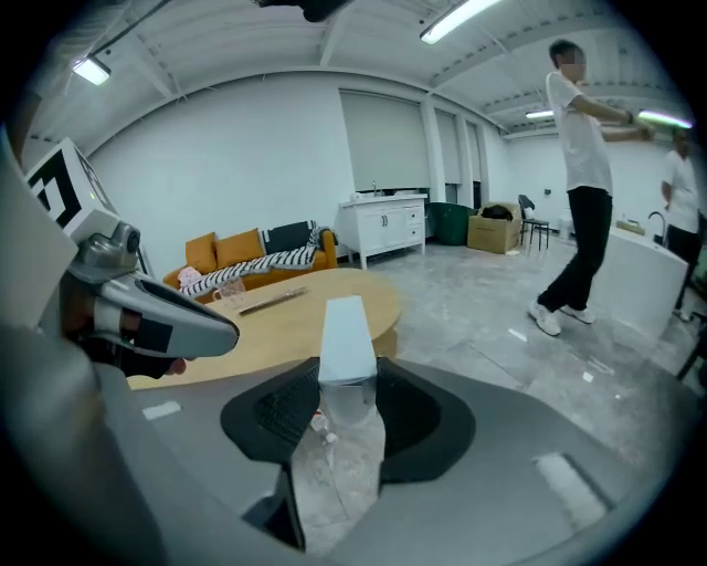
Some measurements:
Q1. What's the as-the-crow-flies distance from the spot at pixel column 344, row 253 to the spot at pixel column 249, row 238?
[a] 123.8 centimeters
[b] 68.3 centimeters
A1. [a]

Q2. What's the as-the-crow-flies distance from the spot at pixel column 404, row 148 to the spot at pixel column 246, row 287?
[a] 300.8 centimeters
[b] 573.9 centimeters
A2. [a]

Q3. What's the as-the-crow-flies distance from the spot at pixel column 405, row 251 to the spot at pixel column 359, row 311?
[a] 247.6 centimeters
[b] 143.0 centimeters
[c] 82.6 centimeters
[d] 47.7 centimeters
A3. [a]

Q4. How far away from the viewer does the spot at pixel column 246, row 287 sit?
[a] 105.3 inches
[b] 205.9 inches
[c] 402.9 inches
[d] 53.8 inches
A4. [d]

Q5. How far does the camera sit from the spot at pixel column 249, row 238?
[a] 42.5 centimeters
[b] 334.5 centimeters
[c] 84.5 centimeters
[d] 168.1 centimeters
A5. [d]

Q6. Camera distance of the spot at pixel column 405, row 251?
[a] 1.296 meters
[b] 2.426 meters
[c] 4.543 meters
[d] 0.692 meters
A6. [b]

